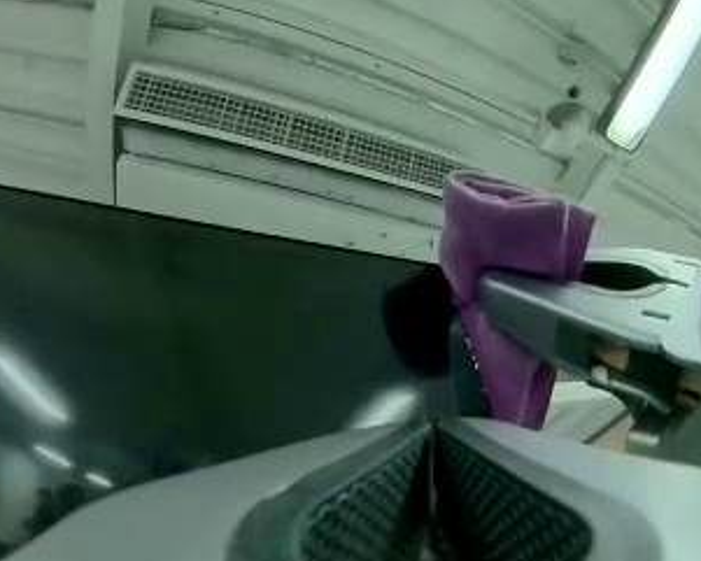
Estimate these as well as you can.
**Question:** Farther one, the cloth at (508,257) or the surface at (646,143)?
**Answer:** the surface at (646,143)

